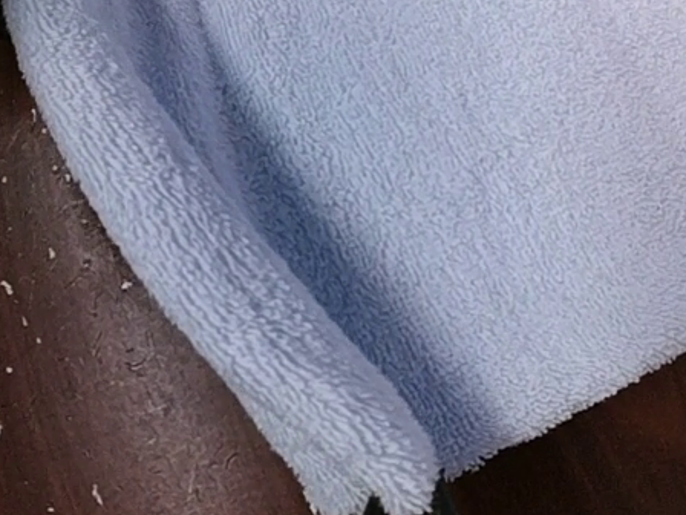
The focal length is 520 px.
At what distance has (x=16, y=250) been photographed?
144 mm

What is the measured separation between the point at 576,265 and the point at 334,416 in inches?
2.85

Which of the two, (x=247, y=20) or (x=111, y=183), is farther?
(x=247, y=20)

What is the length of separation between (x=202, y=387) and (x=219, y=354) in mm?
38

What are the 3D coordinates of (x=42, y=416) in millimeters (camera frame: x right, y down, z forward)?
(-93, 49, 137)

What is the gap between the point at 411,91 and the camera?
0.424 feet

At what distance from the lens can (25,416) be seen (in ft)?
0.45

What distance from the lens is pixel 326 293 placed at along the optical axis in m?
0.13

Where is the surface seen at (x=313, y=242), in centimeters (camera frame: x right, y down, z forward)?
(-0.7, -0.4, 12.8)

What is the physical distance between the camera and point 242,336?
0.10 metres

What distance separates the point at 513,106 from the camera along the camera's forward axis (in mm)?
126

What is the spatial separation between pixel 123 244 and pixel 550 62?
117 millimetres

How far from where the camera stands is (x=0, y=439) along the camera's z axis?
137 millimetres

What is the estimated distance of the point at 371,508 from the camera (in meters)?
0.08

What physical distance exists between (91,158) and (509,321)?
0.11 meters

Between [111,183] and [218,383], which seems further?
[218,383]

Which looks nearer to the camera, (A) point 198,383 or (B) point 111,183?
(B) point 111,183

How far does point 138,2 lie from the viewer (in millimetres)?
131

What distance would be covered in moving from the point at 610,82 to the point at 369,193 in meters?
0.07

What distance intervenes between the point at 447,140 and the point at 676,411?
10.0cm

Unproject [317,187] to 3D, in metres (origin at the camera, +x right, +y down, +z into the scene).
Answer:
(-0.006, -0.017, 0.129)
